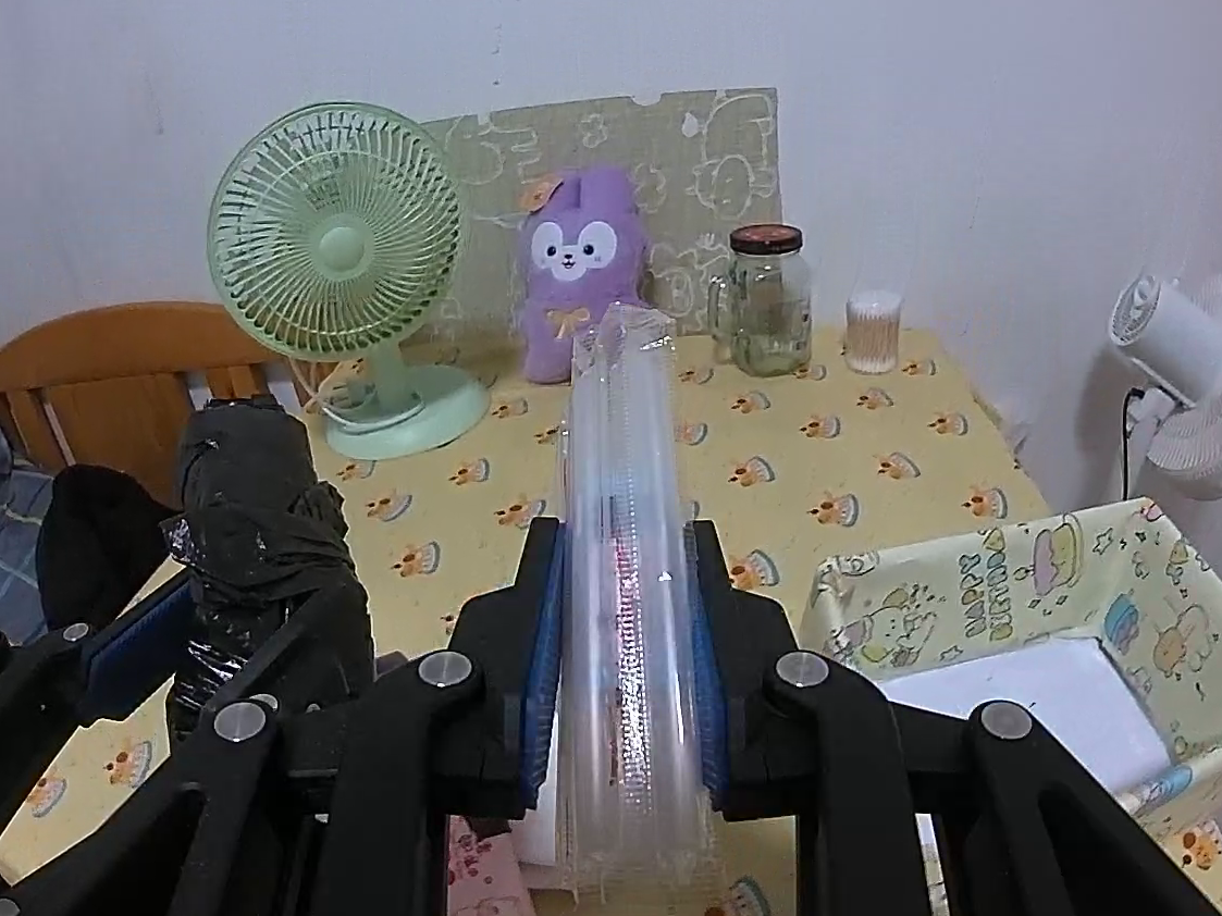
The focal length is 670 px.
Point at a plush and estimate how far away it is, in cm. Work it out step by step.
Position in the image: (584, 245)
Edges: (523, 274), (640, 274)
Size in pixels = 640 − 523 = 117 px
Actual size ≈ 12.2 cm
Distance = focal length × actual size ÷ size in pixels = 670 × 12.2 ÷ 117 = 69.9 cm
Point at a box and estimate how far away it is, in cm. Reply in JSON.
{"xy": [1116, 578], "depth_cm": 27.7}
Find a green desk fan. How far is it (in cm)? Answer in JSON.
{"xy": [337, 210], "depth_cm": 47.8}
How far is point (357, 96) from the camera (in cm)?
69.7
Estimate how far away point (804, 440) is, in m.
0.554
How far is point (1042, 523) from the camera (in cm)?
27.0
